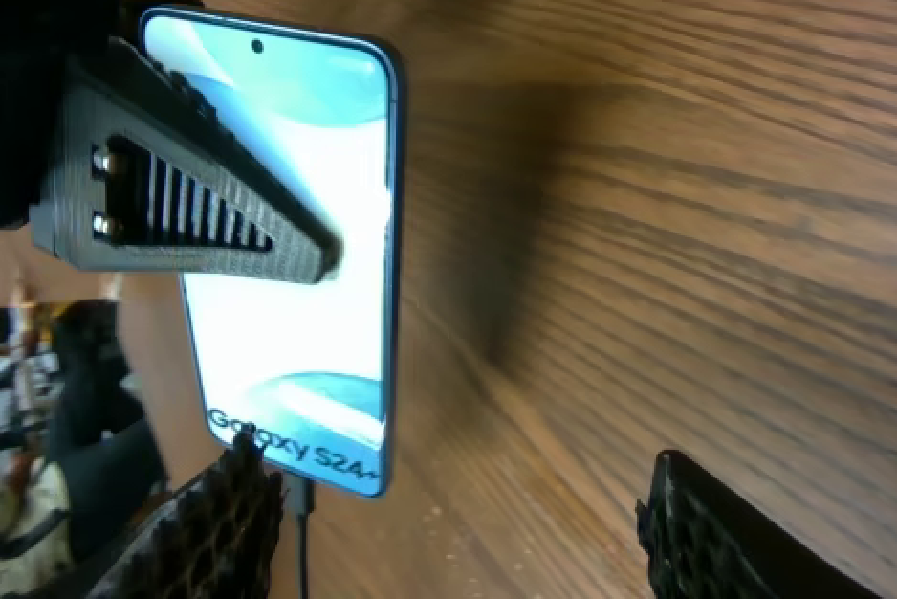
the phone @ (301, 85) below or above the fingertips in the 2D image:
above
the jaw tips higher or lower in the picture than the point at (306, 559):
higher
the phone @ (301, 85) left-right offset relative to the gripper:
left 43mm
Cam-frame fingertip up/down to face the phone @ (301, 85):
up
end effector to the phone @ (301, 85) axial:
85mm
